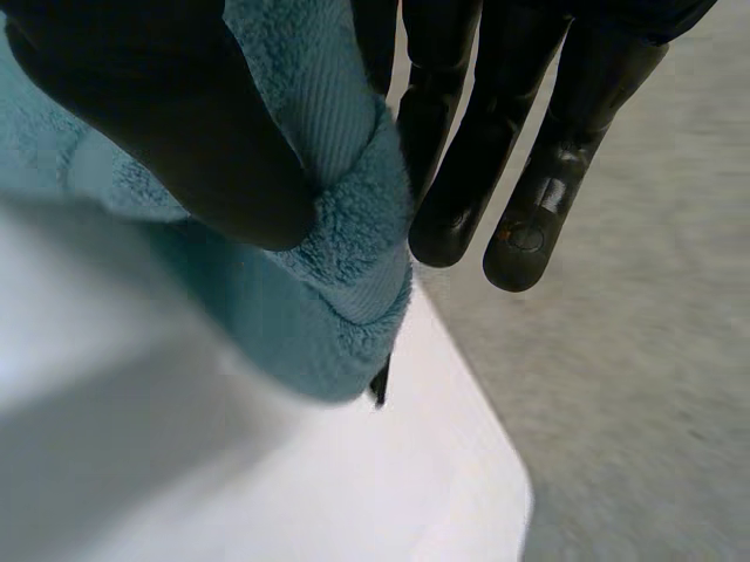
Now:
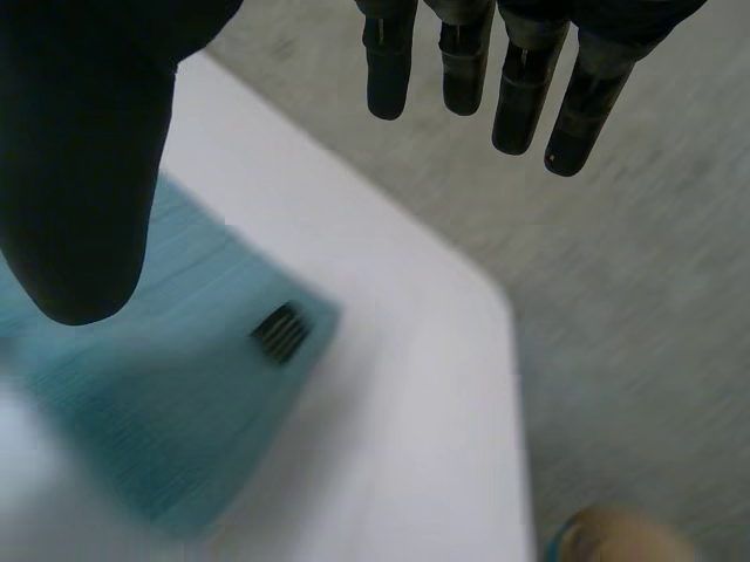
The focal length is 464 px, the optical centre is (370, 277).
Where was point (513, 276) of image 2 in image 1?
[569, 469]
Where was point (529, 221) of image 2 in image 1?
[604, 425]
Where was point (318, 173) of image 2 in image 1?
[417, 303]
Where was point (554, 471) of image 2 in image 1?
out of view
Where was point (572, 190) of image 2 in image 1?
[660, 415]
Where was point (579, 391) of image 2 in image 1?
out of view
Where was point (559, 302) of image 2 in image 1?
[608, 515]
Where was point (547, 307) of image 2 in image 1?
[594, 514]
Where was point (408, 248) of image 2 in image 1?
[474, 403]
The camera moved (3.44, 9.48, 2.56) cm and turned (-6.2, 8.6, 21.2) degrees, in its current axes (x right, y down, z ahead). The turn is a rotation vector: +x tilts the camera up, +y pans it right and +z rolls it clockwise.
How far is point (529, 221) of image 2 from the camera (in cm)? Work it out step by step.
Match in image 1: (604, 425)
Lens distortion: small
Corrected for the turn = (604, 425) rotated by (6.2, -8.6, -21.2) degrees = (545, 291)
Parallax in y = 291 − 221 = 70 px
Pixels from centre = 291 − 277 = 14 px
Depth = (focal length × move down − pixels from centre × move ahead) ÷ parallax = (464 × 9.48 − 14 × 2.56) ÷ 70 = (4398.72 − 35.84) ÷ 70 = 4362.88 ÷ 70 = 62.3 cm
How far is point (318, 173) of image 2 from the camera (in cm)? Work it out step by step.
Match in image 1: (417, 303)
Lens distortion: small
Corrected for the turn = (417, 303) rotated by (6.2, -8.6, -21.2) degrees = (346, 248)
Parallax in y = 248 − 173 = 75 px
Pixels from centre = 248 − 277 = -29 px
Depth = (focal length × move down − pixels from centre × move ahead) ÷ parallax = (464 × 9.48 − (-29) × 2.56) ÷ 75 = (4398.72 − (-74.24)) ÷ 75 = 4472.96 ÷ 75 = 59.6 cm
